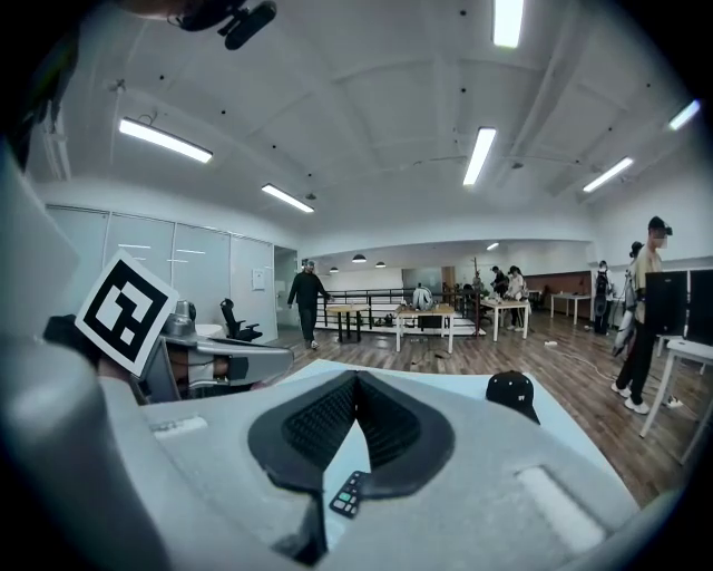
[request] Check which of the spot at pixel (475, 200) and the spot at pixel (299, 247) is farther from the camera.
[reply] The spot at pixel (299, 247)
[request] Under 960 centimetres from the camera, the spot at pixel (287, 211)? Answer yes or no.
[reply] Yes
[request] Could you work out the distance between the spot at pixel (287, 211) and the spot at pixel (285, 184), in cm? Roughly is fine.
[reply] Around 91 centimetres
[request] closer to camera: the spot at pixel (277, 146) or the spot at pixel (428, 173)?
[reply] The spot at pixel (277, 146)
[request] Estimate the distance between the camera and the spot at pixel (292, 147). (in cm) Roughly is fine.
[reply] Around 224 centimetres
